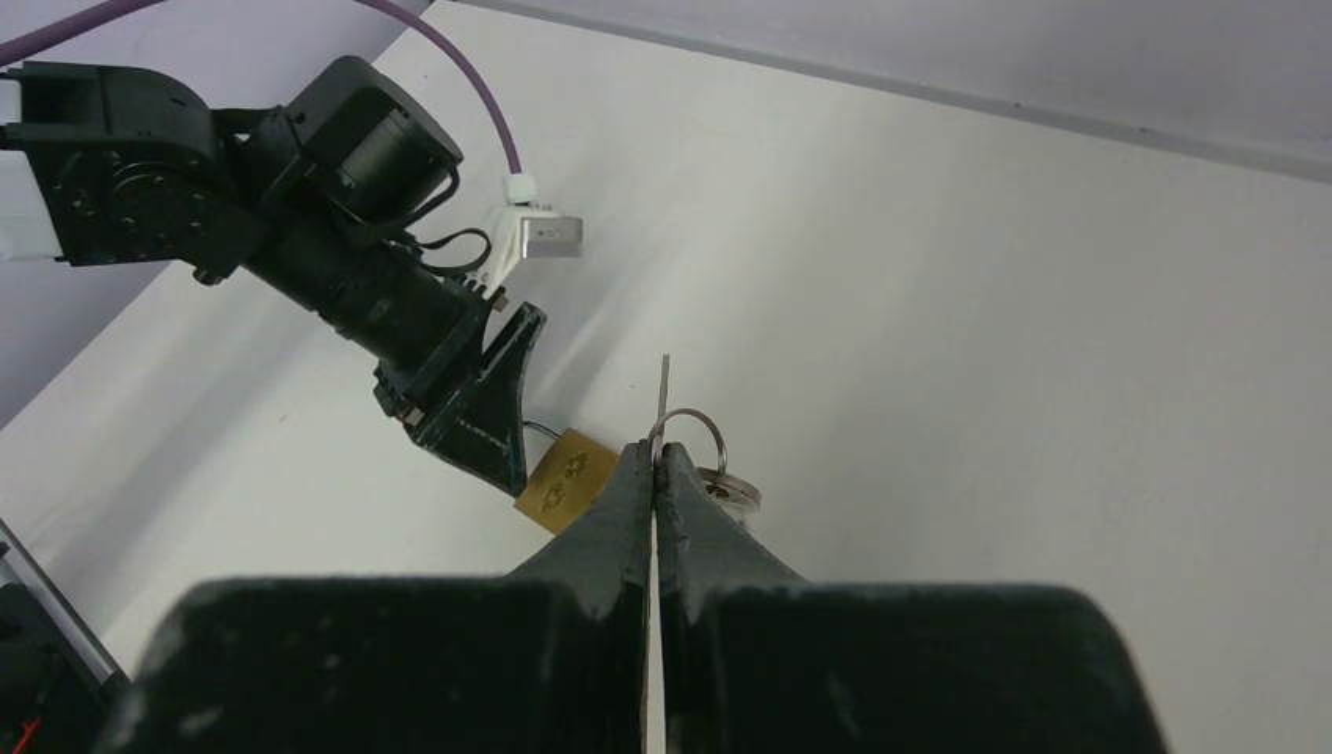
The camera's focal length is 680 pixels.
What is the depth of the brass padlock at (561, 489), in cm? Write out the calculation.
Physical span ~ 6.5 cm
Opposite edges: (539, 522), (594, 440)
Apparent span = sqrt((594 - 539)**2 + (522 - 440)**2) = 99 px
Depth = focal length * physical span / apparent span = 680 * 6.5 / 99 = 44.6 cm
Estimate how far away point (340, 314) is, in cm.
34.7
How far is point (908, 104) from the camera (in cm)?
56.7
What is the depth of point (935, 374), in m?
0.446
